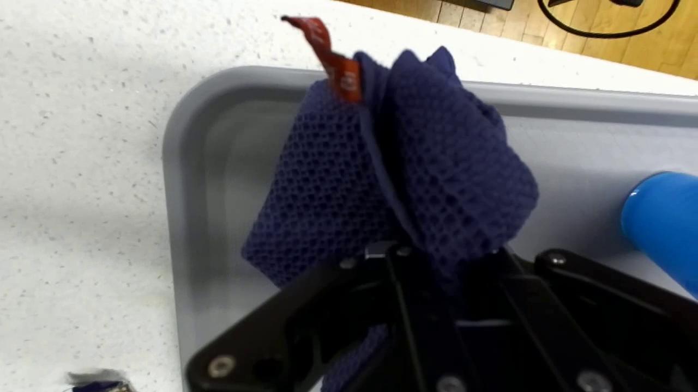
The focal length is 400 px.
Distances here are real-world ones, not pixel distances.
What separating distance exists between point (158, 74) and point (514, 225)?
21.5cm

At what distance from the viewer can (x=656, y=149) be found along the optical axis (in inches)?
10.38

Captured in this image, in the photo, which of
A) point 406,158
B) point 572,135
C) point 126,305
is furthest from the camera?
point 126,305

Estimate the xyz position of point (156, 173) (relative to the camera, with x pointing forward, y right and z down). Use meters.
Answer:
(0.255, -0.126, -0.012)

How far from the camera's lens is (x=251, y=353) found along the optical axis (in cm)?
8.4

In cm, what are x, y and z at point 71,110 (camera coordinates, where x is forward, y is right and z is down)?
(24.0, -16.9, -4.9)

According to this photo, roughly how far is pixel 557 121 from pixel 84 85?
0.290 meters

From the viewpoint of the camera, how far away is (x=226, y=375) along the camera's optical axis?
79 mm

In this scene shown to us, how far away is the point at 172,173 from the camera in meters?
0.238

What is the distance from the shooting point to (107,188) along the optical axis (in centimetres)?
25.7

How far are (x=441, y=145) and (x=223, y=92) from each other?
147 mm

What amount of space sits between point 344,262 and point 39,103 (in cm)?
23.0

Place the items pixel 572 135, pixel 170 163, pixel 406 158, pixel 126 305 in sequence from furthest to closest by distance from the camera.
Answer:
pixel 126 305 → pixel 572 135 → pixel 170 163 → pixel 406 158

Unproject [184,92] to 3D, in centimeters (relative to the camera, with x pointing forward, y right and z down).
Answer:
(24.0, -10.2, -6.0)

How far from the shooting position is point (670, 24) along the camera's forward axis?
1095mm

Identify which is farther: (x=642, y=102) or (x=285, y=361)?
(x=642, y=102)

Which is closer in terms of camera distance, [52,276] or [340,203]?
[340,203]

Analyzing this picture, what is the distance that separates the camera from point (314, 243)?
0.512 ft

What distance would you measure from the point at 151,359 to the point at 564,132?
337 mm

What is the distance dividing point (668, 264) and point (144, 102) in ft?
1.085

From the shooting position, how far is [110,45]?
22.9 cm

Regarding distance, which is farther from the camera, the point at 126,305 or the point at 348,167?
the point at 126,305

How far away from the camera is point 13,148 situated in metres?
0.246
